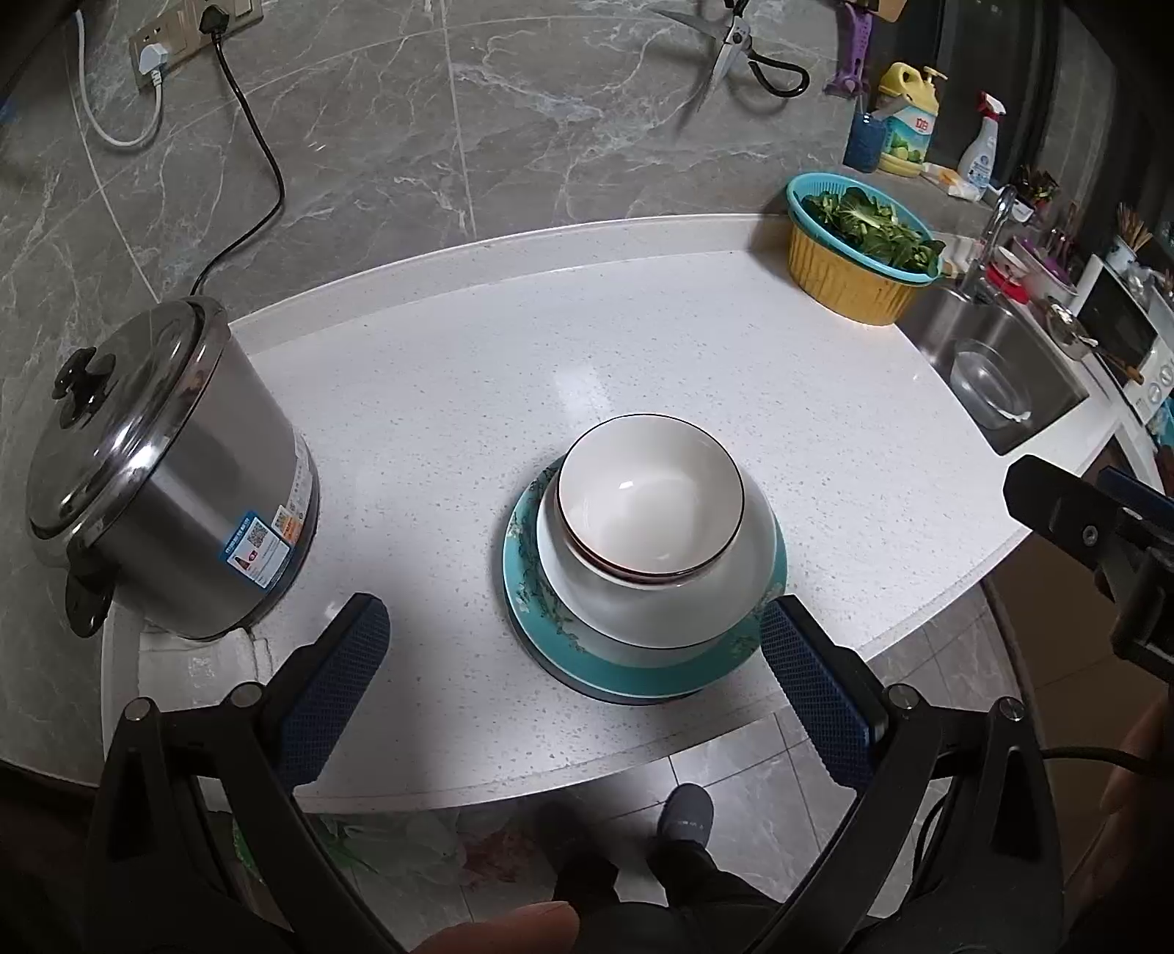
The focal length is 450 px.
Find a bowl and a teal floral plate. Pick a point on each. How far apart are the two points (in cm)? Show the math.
Bowl: pixel (650, 494), depth: about 31.1 cm
Teal floral plate: pixel (613, 671), depth: about 28.5 cm
Offset in the image plane: about 12.1 cm
Depth offset = 31.1 - 28.5 = 2.6 cm
Straight-line distance = sqrt(offset in the image plane^2 + depth offset^2) = sqrt(12.1^2 + 2.6^2) = 12.4 cm
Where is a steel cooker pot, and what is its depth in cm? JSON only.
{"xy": [189, 475], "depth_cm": 21.3}
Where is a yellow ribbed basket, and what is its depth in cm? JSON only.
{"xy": [833, 279], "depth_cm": 50.2}
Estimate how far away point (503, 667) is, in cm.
31.1
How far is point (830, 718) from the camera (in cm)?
7.1
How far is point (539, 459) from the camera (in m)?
0.408
